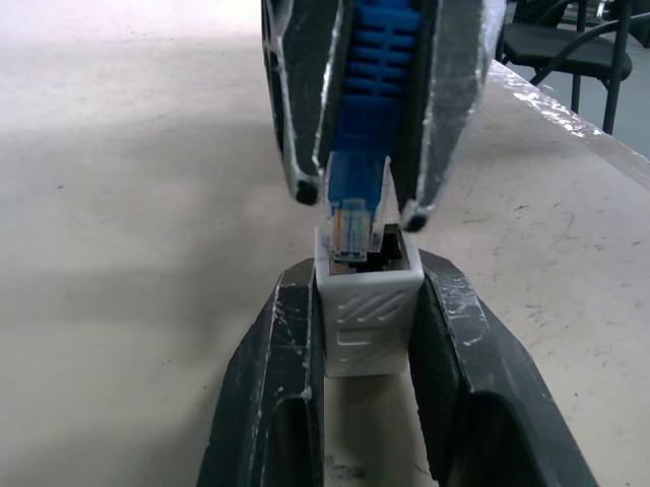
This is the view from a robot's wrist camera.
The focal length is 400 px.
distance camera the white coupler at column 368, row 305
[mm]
81 millimeters
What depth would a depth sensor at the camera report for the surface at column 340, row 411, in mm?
86 millimeters
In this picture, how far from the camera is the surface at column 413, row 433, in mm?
83 millimeters
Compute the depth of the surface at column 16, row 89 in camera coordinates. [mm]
192 millimeters
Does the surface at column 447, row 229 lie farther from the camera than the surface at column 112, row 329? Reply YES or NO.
YES
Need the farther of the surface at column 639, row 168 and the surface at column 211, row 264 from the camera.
the surface at column 639, row 168
